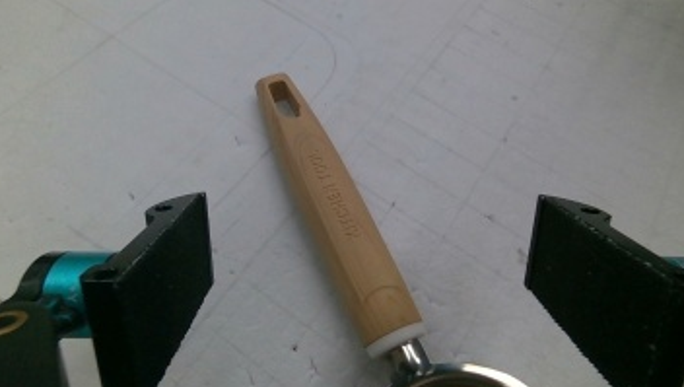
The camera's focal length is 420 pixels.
Operator: Tell me how far into the scene the surface at 100,8 sits, measured from the camera.
Robot: It's about 206 mm away.
Operator: Based on this photo, what's the distance between the surface at 6,292 and the surface at 663,222?
Robot: roughly 257 mm
Operator: please estimate depth for the surface at 422,129
Robot: Depth: 193 mm.
Operator: Could you estimate how far the surface at 6,292 is from the camera?
Robot: The surface at 6,292 sits about 138 mm away.
